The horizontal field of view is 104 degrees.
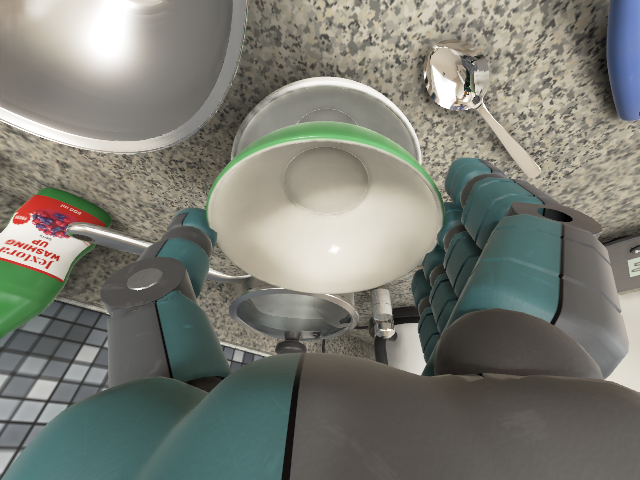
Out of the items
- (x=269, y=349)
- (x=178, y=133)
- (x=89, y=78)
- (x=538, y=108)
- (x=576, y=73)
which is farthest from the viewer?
(x=269, y=349)

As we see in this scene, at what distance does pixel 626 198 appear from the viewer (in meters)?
0.290

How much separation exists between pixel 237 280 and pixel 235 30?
0.254 metres

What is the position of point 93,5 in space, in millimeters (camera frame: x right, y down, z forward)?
(-152, -157, 169)

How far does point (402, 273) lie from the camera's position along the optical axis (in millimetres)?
194

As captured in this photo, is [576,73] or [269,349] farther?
[269,349]

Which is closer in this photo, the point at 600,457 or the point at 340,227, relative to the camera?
the point at 600,457

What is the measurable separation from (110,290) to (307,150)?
139 mm

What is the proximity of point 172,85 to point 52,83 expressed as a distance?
0.233 ft

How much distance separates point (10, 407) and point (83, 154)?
0.274 m

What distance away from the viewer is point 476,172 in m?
0.127

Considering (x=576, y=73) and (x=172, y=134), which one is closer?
(x=172, y=134)

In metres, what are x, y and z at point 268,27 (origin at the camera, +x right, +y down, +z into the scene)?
(-0.037, -0.154, 0.183)

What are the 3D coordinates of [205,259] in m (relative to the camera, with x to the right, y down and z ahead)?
(-0.063, 0.011, 0.139)

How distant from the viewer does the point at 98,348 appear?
327 mm

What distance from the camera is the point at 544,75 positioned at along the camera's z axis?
0.199 m

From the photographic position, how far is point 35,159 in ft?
0.914

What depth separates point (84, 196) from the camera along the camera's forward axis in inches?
12.56

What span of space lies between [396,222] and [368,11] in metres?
0.149

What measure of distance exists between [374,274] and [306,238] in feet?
0.227

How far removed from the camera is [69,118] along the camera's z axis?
0.158m

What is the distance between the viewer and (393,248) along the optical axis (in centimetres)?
20.5

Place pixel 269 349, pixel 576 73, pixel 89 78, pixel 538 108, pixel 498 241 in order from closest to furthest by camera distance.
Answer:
1. pixel 498 241
2. pixel 89 78
3. pixel 576 73
4. pixel 538 108
5. pixel 269 349
